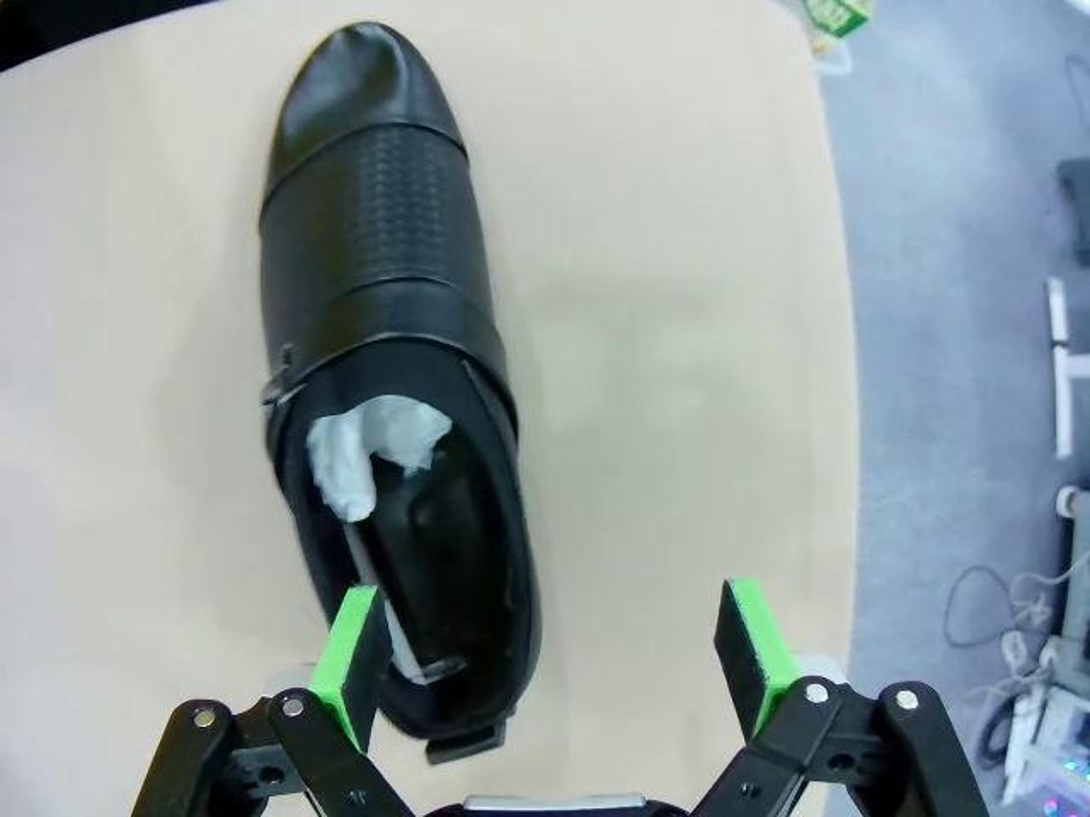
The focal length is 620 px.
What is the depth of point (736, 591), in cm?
12.0
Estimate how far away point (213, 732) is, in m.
0.079
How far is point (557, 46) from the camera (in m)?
0.248
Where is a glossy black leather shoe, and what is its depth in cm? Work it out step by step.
Pixel: (377, 298)
Endpoints: (267, 418), (505, 373)
Size in the image = sqrt((505 - 267)**2 + (418 - 373)**2) = 242 px
Real size ~ 7.0 cm
Distance from the camera = focal length * real size / size in the image = 620 * 7.0 / 242 = 17.9 cm
